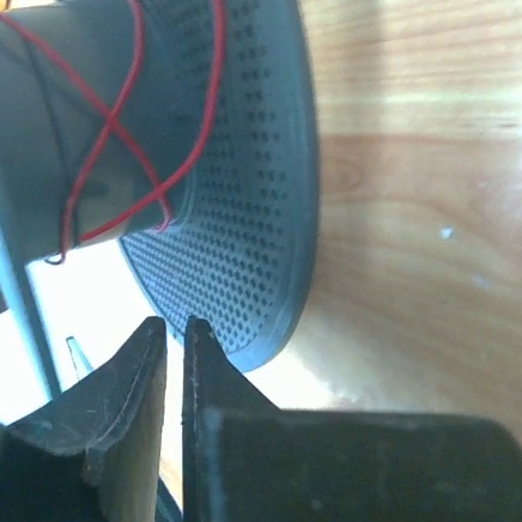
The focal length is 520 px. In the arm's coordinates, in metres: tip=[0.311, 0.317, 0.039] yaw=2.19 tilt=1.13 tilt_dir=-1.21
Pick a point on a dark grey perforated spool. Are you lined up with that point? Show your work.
Dark grey perforated spool: at (223, 269)
Where the gripper would land if lowered vertically: (242, 303)
Offset right in the image ≈ -0.013 m
Offset up in the image ≈ 0.004 m
Image right, in the arm's axes = (cos(yaw), sin(yaw)) = (cos(2.19), sin(2.19)) = (-0.580, 0.814)
Image up, in the arm's axes = (-sin(yaw), cos(yaw)) = (-0.814, -0.580)
Move = offset right × image right + offset up × image up = -0.013 × (-0.580, 0.814) + 0.004 × (-0.814, -0.580) = (0.004, -0.013) m
Goal = tip + move = (0.311, 0.317) + (0.004, -0.013) = (0.315, 0.304) m
Length of the move = √(0.004² + (-0.013)²) = 0.014 m
Lined up (within 0.02 m)? 0.014 < 0.02, so yes
